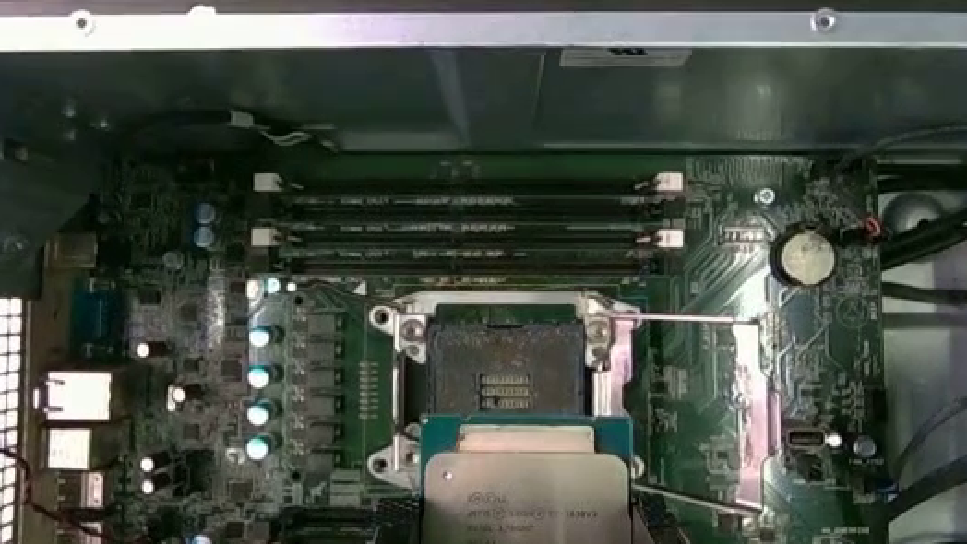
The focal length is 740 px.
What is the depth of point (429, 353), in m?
0.28
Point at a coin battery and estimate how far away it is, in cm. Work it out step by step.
Location: (799, 257)
Edge pixels: (770, 255), (836, 255)
Size in pixels = 836 - 770 = 66 px
Real size: about 2.4 cm
Distance from the camera = focal length * real size / size in pixels = 740 * 2.4 / 66 = 26.9 cm
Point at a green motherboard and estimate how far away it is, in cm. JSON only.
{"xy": [174, 270], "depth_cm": 28.3}
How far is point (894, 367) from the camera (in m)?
0.29
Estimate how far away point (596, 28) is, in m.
0.13
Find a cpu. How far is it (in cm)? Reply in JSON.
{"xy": [526, 537], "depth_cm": 15.1}
